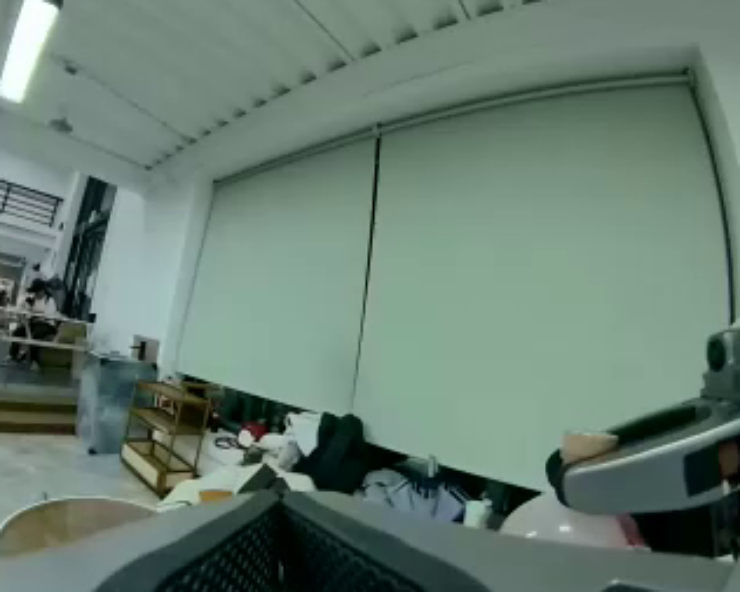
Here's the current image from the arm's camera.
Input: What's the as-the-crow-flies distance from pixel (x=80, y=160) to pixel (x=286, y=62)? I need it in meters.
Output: 2.47 meters
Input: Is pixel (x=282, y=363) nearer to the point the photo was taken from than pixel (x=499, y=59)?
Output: no
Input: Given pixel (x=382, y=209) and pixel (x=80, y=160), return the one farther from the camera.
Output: Pixel (x=80, y=160) is the more distant one.
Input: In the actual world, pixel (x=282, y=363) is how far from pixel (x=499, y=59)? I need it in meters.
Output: They're about 2.12 meters apart.
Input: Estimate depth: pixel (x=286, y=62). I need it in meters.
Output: Roughly 2.05 meters.
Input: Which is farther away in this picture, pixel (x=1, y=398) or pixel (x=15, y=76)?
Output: That would be pixel (x=1, y=398).
